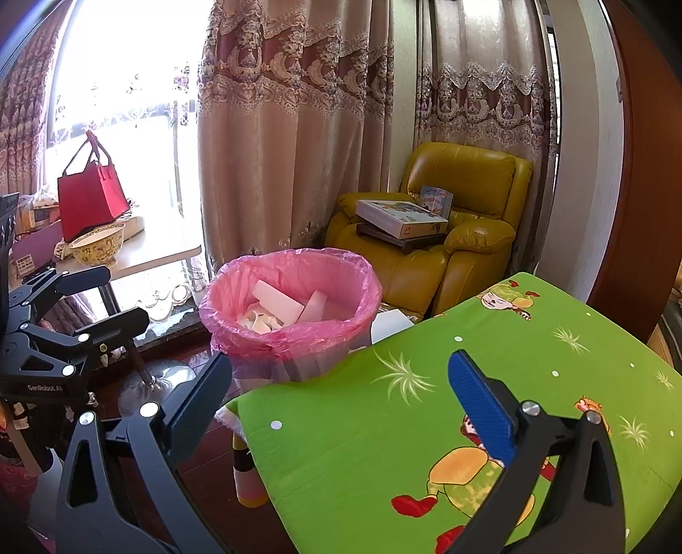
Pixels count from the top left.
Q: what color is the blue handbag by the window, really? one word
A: Red
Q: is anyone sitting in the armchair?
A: No, there's no person in the armchair.
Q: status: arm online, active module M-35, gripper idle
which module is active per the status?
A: M-35
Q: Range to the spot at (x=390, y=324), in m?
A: 0.62
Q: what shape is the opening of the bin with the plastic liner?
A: round
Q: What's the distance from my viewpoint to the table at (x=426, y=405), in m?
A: 0.22
